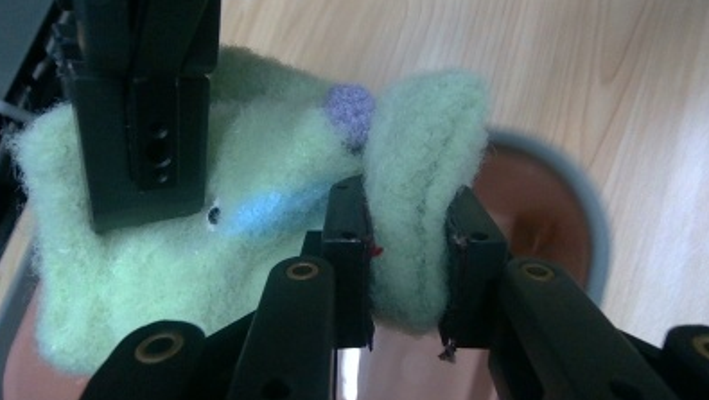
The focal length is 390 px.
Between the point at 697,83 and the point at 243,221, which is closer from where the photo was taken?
the point at 243,221

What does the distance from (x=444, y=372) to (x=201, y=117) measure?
17.2cm

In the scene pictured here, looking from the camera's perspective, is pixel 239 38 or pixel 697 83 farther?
pixel 239 38

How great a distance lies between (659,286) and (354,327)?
16.5 centimetres

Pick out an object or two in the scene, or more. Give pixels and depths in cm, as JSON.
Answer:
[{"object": "glove", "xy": [277, 160], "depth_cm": 9.4}]

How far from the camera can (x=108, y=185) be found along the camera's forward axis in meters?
0.081

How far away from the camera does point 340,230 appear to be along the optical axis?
0.076m

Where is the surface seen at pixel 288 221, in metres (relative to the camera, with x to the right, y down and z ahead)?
(-0.016, 0.005, 0.097)

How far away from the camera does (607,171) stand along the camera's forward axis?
189 millimetres

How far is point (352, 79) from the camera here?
26.7 centimetres

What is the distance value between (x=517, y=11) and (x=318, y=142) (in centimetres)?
19.9

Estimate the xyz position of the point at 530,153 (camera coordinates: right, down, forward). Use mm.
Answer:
(67, -18, 146)

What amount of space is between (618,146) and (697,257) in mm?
60

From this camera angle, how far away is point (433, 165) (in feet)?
0.281

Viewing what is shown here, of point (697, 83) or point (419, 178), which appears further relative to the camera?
point (697, 83)

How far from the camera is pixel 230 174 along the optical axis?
95 millimetres

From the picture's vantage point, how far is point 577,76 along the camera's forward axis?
0.206 m

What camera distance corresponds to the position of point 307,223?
3.91 inches
